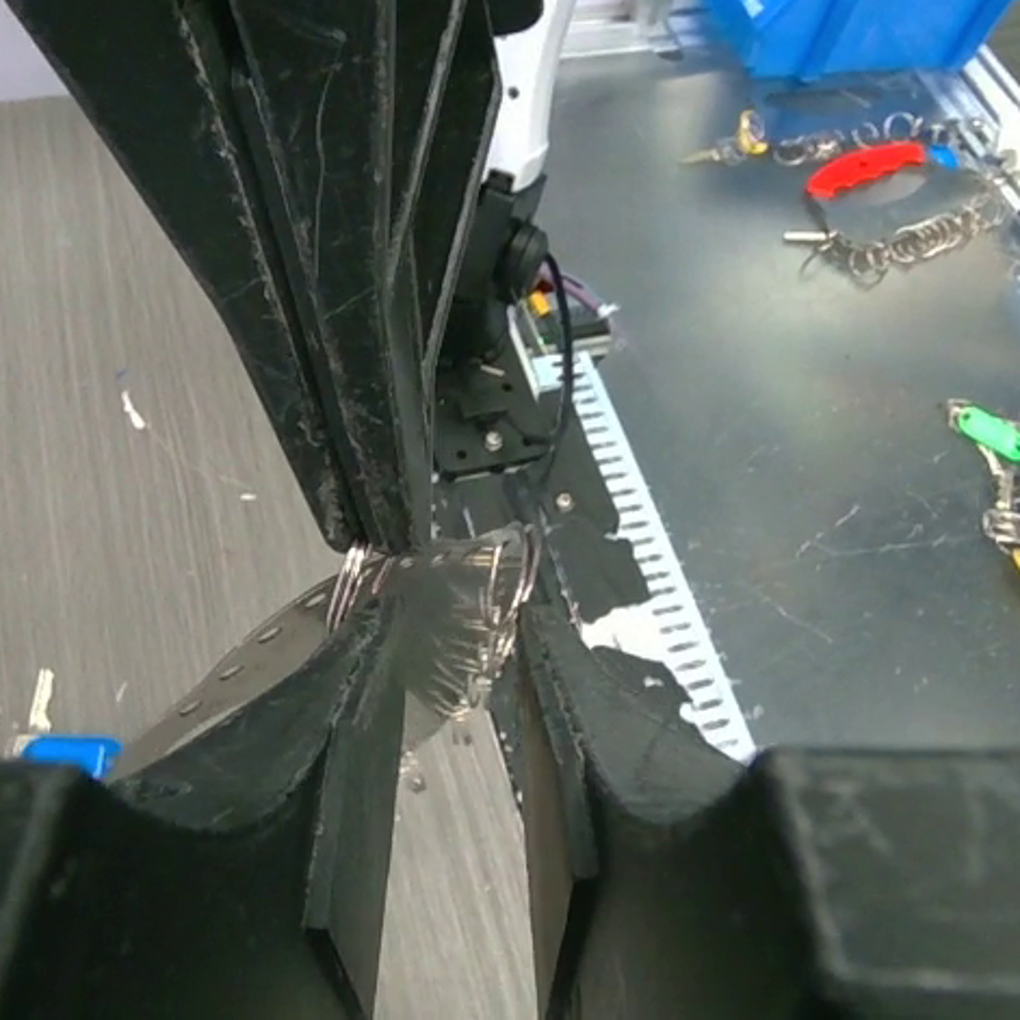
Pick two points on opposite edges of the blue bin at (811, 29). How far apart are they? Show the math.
Physical size: about 22.2 cm
Opposite edges: (722, 31), (990, 31)
Size in pixels = 990 - 722 = 268 px
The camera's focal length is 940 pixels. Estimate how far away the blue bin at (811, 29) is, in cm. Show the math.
Distance = focal length * physical size / size in pixels = 940 * 22.2 / 268 = 77.9 cm
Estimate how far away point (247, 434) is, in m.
0.544
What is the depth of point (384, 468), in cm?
12.3
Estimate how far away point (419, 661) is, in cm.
14.4
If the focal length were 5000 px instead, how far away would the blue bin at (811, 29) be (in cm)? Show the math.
Distance = focal length * physical size / size in pixels = 5000 * 22.2 / 268 = 414.2 cm
